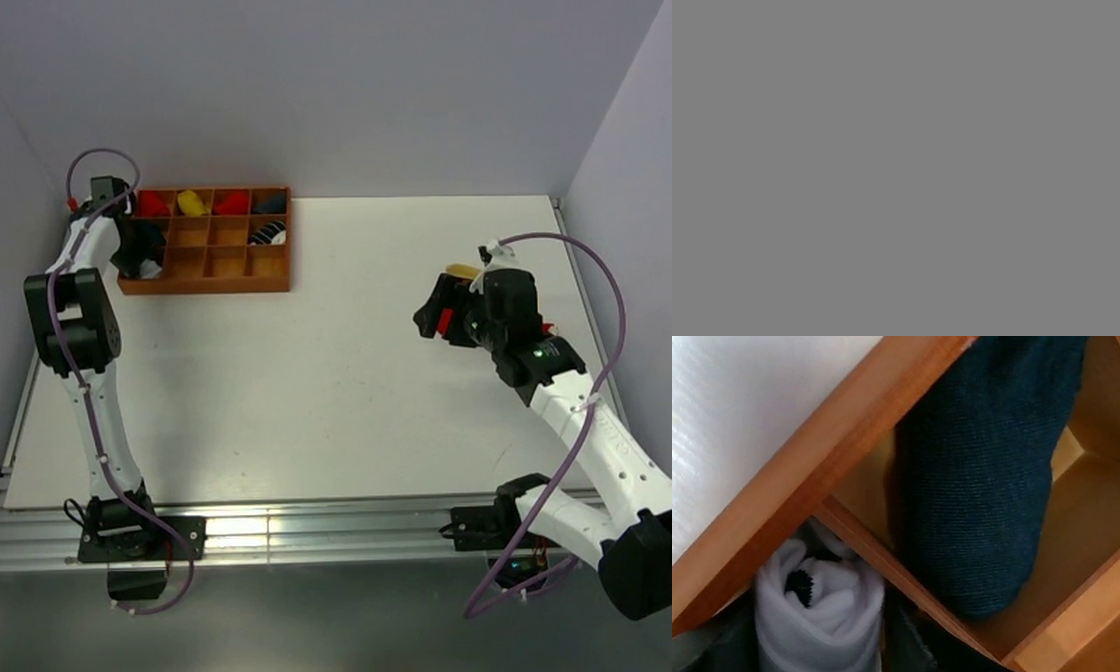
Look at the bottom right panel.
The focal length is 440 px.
From where the camera sits, does the dark blue sock seen at (980, 464) lie nearer than pixel (1119, 639)? (yes/no) -> Yes
Quick check: how far is the dark blue sock seen at (980, 464) from pixel (1056, 436)? -> 0.9 inches
6 inches — is pixel (882, 395) closer than that to the camera? (yes/no) -> Yes
the depth at pixel (745, 520)? -> 4.4 inches
What's nearer the camera in this picture, pixel (1097, 489) or pixel (1056, 436)? -> Pixel (1056, 436)
Determine the distance from pixel (1097, 489) to pixel (745, 520). -> 4.9 inches
camera to pixel (885, 359) distance pls -> 4.8 inches
